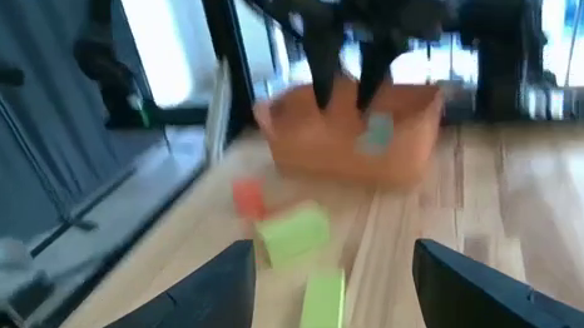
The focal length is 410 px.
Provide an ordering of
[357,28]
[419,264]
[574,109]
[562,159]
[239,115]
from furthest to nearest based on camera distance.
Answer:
[239,115] > [574,109] > [562,159] > [357,28] > [419,264]

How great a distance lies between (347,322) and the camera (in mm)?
290

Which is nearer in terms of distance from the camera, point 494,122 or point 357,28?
point 357,28

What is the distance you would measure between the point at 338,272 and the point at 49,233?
214.7cm

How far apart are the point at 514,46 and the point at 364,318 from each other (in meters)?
0.368

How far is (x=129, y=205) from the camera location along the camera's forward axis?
2.196m

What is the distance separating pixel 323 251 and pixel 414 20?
20.9 centimetres

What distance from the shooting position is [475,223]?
0.361 meters

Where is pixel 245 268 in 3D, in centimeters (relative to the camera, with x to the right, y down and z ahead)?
(-1.0, 2.3, 9.0)

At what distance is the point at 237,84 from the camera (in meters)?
0.605

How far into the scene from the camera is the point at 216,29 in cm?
57.0

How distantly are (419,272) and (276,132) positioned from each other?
1.382 ft

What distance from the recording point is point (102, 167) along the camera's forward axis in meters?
2.317

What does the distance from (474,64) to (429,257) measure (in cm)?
48.3

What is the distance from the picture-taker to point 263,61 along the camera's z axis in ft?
2.054

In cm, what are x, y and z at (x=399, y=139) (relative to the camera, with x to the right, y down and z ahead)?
(10.5, -2.4, 39.8)

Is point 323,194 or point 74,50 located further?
point 74,50

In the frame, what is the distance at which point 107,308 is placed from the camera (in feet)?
1.126

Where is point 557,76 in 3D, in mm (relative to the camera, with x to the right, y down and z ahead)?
(341, -112, 519)

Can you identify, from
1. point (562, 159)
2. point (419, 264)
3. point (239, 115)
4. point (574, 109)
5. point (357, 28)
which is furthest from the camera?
point (239, 115)

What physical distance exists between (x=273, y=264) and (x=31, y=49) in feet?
6.901

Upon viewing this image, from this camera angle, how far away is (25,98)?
1.937 meters

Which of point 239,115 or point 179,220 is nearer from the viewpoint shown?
point 179,220
